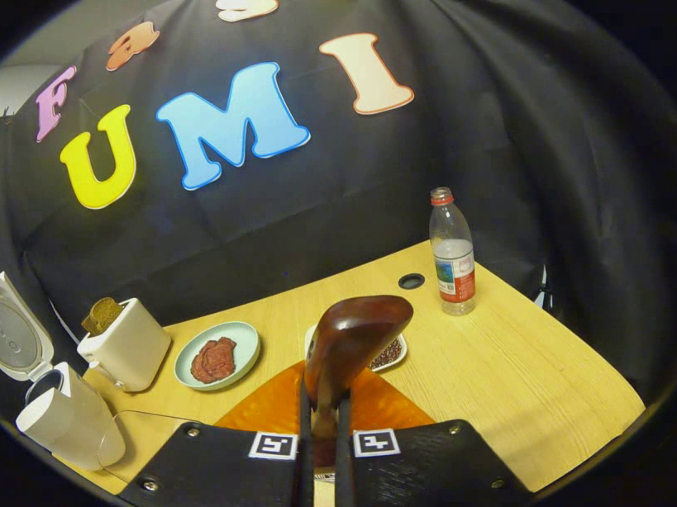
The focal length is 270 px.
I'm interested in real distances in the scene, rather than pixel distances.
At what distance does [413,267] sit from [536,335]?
33.3 centimetres

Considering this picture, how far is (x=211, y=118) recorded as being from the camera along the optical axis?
0.545 m

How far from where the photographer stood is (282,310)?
1.911ft

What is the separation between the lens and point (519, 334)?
11.84 inches

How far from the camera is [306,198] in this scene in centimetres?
65.1

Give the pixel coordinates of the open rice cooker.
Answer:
[67, 422]

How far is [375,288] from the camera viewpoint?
551mm

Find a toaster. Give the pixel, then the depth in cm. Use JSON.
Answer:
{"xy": [127, 352], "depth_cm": 39.4}

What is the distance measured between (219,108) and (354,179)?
42.0cm

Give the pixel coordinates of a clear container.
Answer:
[133,443]

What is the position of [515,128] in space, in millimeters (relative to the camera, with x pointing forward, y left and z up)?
(465, -438, 338)

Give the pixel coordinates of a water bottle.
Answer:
[454,253]

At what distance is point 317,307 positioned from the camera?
549mm

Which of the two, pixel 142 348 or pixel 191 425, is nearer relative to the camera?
pixel 191 425

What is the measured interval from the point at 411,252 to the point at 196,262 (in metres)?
0.590

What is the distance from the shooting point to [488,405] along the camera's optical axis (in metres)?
0.223

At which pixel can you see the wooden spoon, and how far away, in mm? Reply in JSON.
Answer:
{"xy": [359, 334], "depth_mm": 77}

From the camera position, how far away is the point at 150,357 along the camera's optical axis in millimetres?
456

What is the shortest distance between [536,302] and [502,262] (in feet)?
0.638

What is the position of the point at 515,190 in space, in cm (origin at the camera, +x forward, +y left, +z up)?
(54.5, -45.3, 17.7)

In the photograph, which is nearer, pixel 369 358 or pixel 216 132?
pixel 369 358

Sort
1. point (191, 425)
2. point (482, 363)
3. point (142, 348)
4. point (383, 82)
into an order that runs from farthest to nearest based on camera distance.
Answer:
1. point (383, 82)
2. point (142, 348)
3. point (482, 363)
4. point (191, 425)
